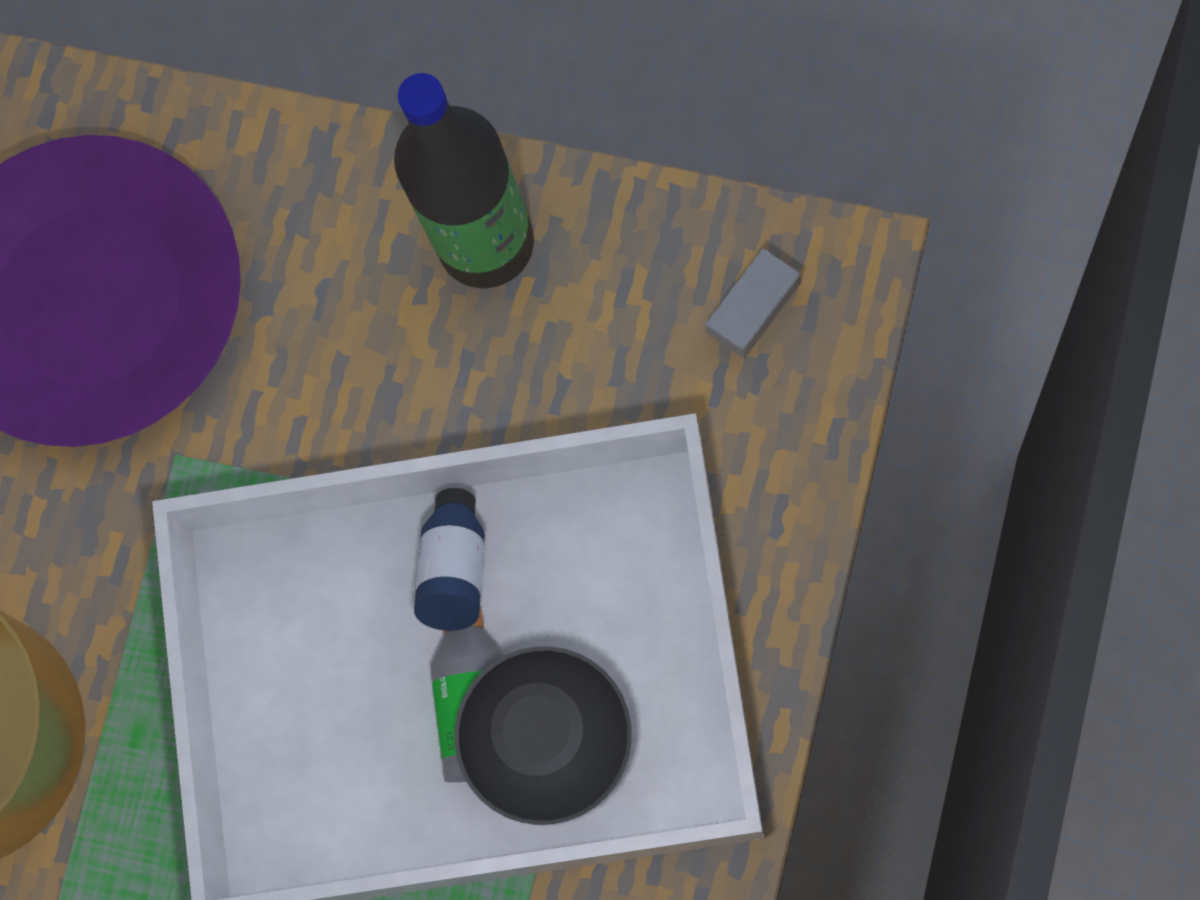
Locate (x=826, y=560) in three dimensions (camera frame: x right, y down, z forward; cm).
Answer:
(16.7, 8.1, 171.8)

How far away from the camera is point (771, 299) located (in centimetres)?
174.1

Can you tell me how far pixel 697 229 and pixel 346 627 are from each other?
1.323ft

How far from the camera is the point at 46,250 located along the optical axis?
1827mm

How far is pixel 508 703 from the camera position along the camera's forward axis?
1.651 metres

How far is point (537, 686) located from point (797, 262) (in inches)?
15.16

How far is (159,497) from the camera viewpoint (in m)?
1.776

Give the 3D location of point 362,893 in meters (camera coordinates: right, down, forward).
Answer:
(-0.166, 0.311, 1.631)

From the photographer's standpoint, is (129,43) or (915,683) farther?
(129,43)

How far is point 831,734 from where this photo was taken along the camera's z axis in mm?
2413

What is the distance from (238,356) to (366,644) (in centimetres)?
25.0

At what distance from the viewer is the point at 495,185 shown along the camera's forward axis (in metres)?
1.618

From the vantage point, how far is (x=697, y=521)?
68.01 inches

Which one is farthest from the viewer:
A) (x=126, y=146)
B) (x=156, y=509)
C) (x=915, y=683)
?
(x=915, y=683)

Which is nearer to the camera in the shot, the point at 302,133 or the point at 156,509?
the point at 156,509

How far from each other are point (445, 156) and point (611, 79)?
1.061 metres

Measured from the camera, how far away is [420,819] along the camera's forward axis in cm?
169.6
